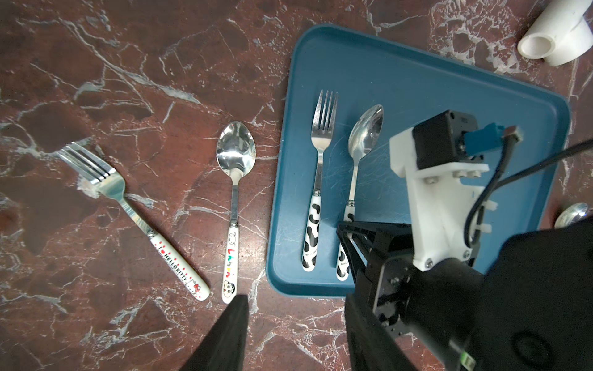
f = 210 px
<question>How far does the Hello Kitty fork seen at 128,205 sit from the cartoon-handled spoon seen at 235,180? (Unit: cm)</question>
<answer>About 10.0 cm.</answer>
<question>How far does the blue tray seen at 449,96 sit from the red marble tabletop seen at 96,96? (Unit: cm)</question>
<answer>About 36.3 cm.</answer>
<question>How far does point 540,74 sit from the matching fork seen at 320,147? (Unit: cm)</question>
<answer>About 31.4 cm.</answer>
